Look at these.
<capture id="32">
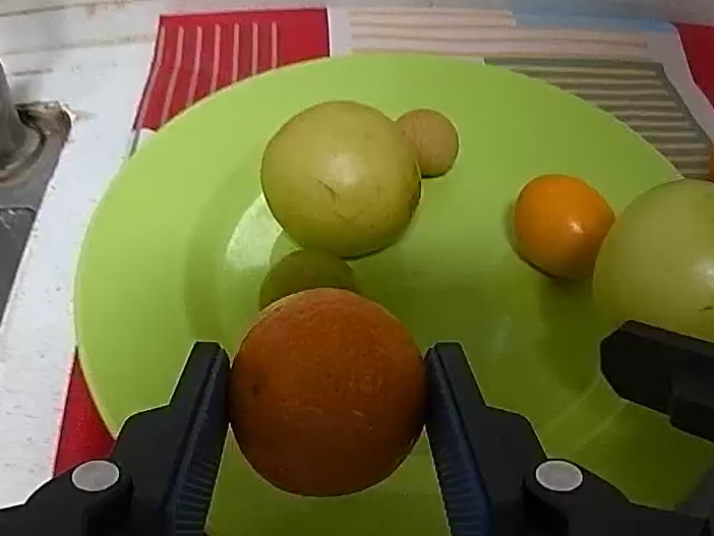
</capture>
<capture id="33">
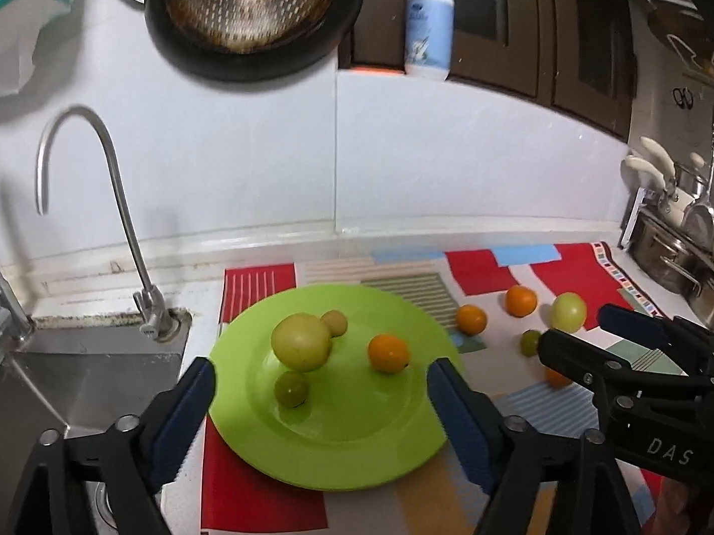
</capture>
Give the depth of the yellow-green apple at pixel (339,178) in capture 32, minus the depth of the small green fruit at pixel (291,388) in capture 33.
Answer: -3.7 centimetres
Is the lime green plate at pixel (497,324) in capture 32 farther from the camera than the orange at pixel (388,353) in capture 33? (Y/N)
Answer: N
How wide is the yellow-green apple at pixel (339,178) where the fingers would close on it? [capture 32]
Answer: 4.8 centimetres
